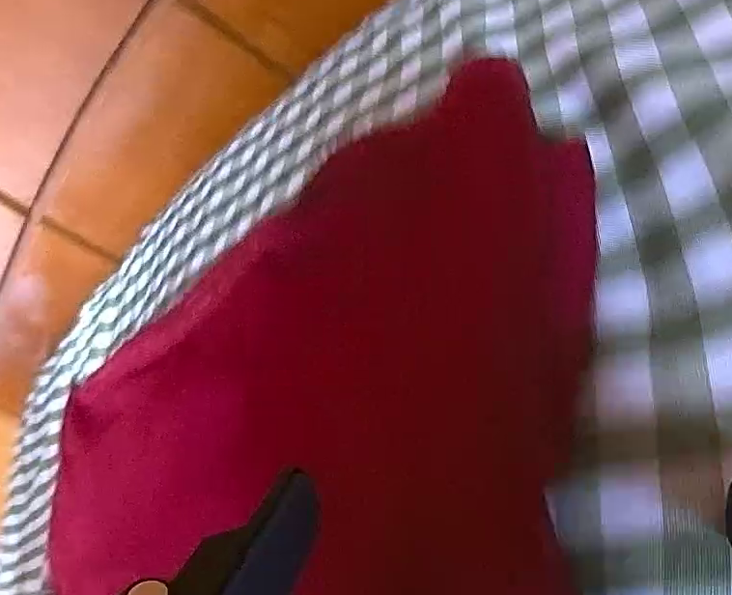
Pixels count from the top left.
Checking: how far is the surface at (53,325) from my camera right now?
Approximately 88.7 cm.

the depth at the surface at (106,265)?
Approximately 77.6 cm.

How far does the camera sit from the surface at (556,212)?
Approximately 17.4 cm.

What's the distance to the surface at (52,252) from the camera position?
Approximately 75.0 cm.

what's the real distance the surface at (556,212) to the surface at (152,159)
Approximately 56.1 cm.

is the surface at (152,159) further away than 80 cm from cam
No.

